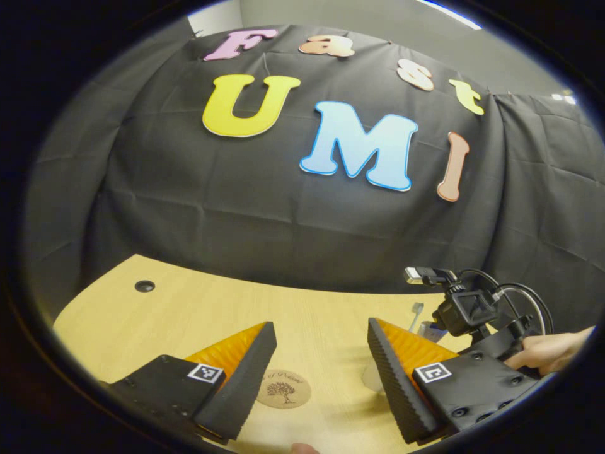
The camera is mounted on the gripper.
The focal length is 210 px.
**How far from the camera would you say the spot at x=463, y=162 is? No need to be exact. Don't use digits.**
Sixty-seven centimetres

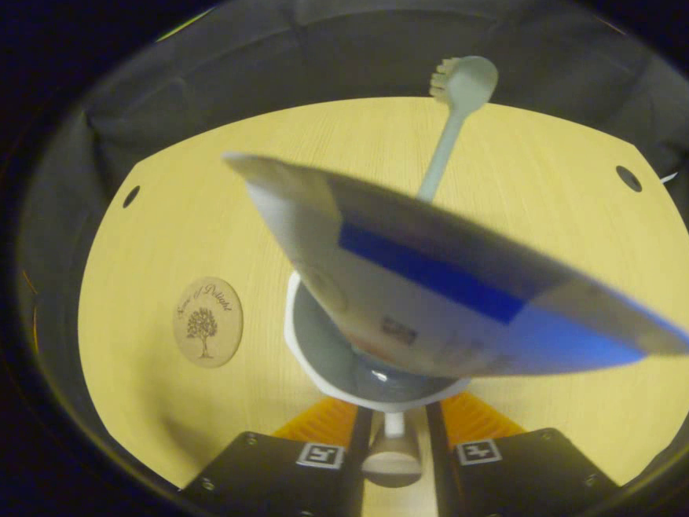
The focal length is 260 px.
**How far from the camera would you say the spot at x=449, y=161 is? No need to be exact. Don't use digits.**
Twenty-two centimetres

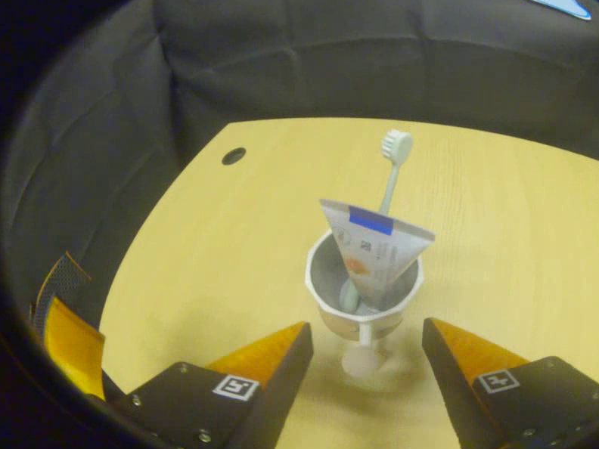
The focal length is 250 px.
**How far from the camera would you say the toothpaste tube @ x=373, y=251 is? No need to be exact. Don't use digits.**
Ten centimetres

